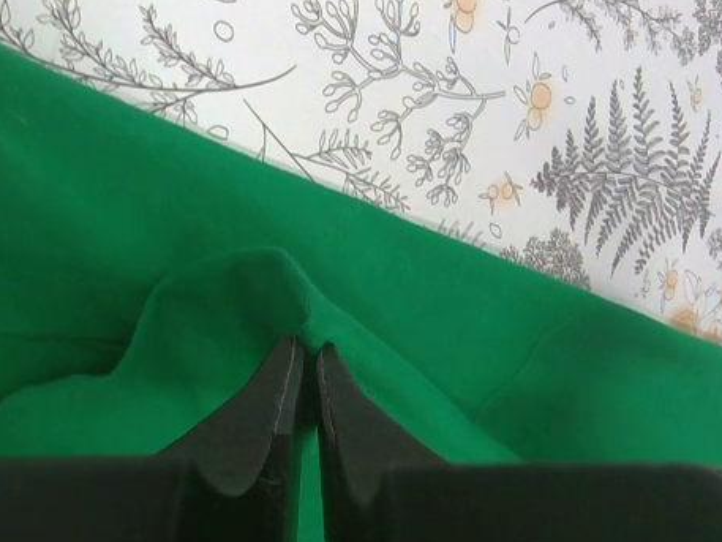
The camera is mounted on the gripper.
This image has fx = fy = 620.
camera to the spot at (345, 263) distance pls
A rough figure will do.
Looks like 221 millimetres.

Quick one: the spot at (0, 288) or the spot at (406, 40), which is farther out from the camera?
The spot at (406, 40) is further away.

What's the range from the camera to the spot at (564, 293)? A rough figure will do.
Estimated at 293 millimetres.

How much farther from the camera is the spot at (466, 222) than the spot at (236, 294)? A rough figure will do.
It's 70 millimetres deeper.

I want to know how far the spot at (539, 160) is from the camera. A rough figure will do.
The depth is 279 millimetres.

